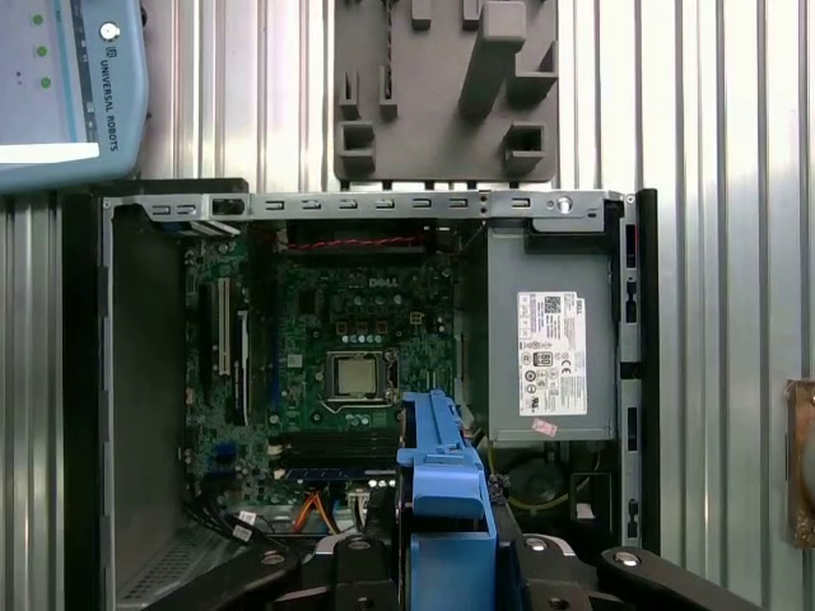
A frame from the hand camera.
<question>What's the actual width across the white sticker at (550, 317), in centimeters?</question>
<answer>4.2 cm wide.</answer>
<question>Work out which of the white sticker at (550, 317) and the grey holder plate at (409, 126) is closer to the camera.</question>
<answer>I'd say the white sticker.</answer>
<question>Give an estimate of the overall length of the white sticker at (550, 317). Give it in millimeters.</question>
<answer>Looks like 77 mm.</answer>
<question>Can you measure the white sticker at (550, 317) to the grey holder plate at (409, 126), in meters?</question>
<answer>0.247 m or so.</answer>
